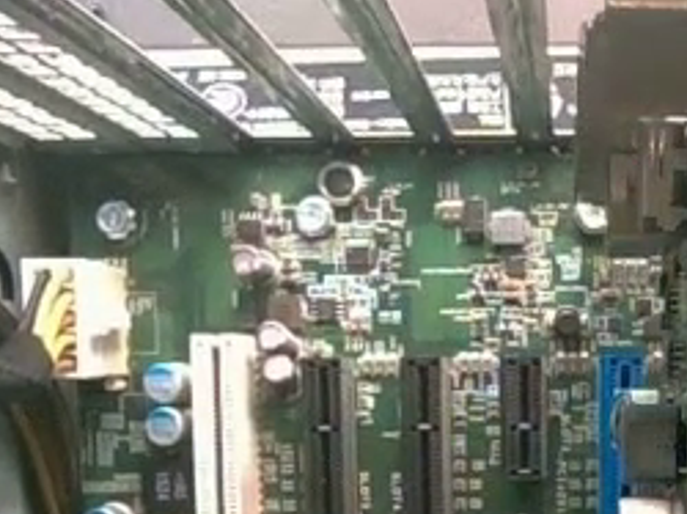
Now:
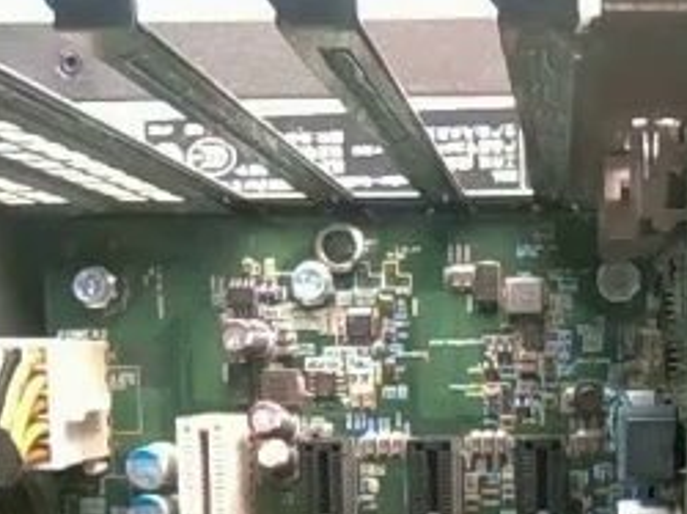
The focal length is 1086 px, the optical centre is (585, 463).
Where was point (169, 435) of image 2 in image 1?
[183, 354]
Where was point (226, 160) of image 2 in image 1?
[236, 103]
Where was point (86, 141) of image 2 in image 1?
[118, 67]
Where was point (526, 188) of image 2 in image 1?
[509, 129]
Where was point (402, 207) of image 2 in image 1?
[397, 146]
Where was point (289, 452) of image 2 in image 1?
[293, 369]
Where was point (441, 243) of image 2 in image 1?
[432, 180]
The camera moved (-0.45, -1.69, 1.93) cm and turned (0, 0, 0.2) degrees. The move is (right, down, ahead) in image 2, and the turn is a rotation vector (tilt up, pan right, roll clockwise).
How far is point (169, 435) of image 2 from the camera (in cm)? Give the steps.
In image 1: (183, 354)
Lens distortion: small
With the camera's turn undone = (183, 354) rotated by (0, 0, -0.2) degrees = (183, 355)
Parallax in y = 355 - 435 = -80 px
Pixels from centre = 355 - 463 = -108 px
Depth = (focal length × move down - pixels from centre × move ahead) / parallax = (1086 × (-1.69) - (-108) × 1.93) / (-80) = (-1835.34 - (-208.44)) / (-80) = -1626.9 / (-80) = 20.3 cm
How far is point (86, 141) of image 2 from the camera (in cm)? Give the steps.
In image 1: (118, 67)
Lens distortion: small
With the camera's turn undone = (118, 67) rotated by (0, 0, -0.2) degrees = (117, 69)
Parallax in y = 69 - 141 = -72 px
Pixels from centre = 69 - 463 = -394 px
Depth = (focal length × move down - pixels from centre × move ahead) / parallax = (1086 × (-1.69) - (-394) × 1.93) / (-72) = (-1835.34 - (-760.42)) / (-72) = -1074.92 / (-72) = 14.9 cm
